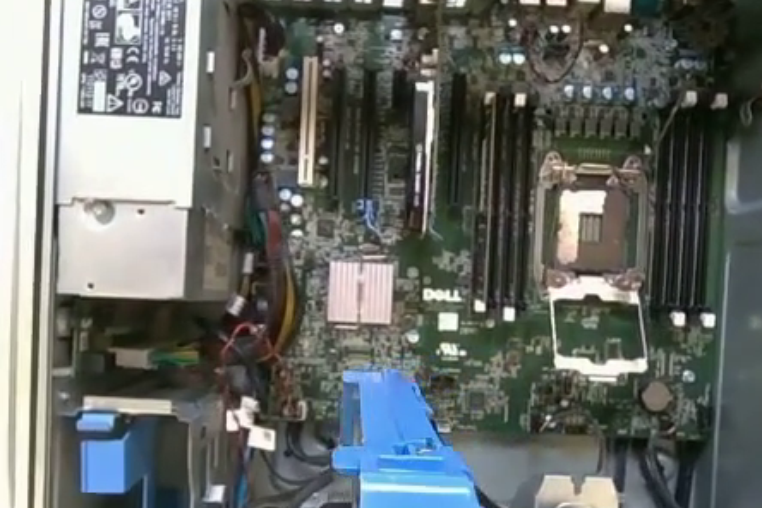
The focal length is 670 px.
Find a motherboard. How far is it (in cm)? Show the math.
Pixel: (498, 184)
Endpoints: (481, 429), (495, 9)
Apparent size = √((495 − 481)² + (429 − 9)²) = 420 px
Real size ≈ 28.9 cm
Distance = focal length × real size ÷ apparent size = 670 × 28.9 ÷ 420 = 46.1 cm
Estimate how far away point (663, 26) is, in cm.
45.8
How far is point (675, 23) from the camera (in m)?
0.458
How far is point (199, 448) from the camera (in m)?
0.361
